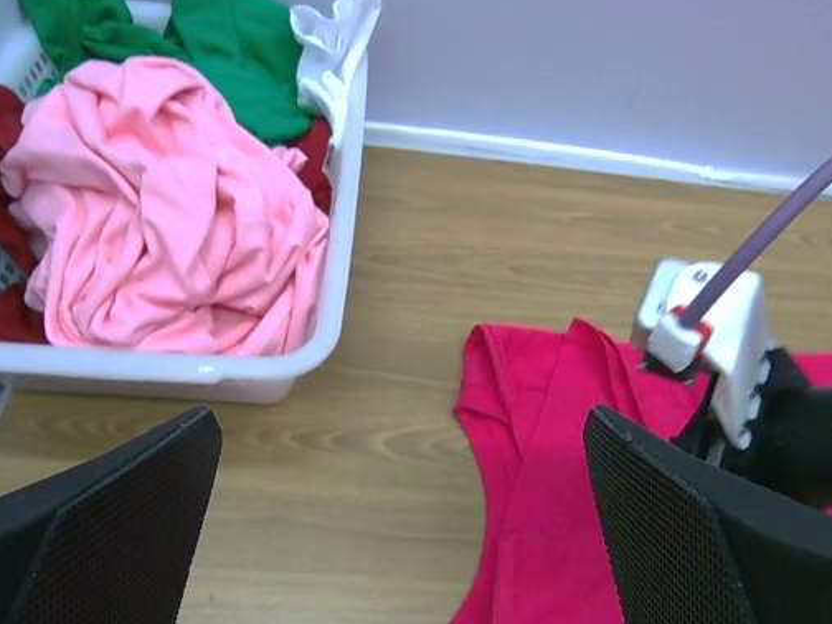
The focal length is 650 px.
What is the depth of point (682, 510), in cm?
9.5
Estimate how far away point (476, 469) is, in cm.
44.2
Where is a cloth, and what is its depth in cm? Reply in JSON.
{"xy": [180, 235], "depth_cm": 36.4}
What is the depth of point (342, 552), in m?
0.401
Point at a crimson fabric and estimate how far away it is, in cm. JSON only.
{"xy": [537, 623], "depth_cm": 37.3}
